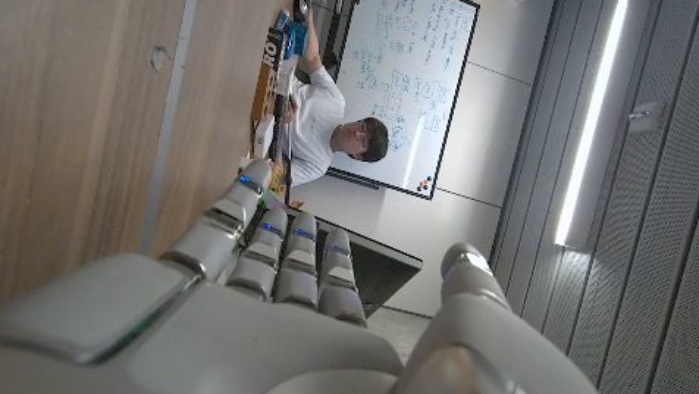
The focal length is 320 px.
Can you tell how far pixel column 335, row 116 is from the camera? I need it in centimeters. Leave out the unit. 176.2
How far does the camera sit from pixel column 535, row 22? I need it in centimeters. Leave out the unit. 247.2
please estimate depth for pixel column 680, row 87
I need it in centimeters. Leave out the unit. 140.2
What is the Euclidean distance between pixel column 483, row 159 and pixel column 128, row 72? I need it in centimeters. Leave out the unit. 249.3
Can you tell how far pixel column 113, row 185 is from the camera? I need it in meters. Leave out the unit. 0.222
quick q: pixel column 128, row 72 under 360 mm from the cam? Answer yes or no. yes
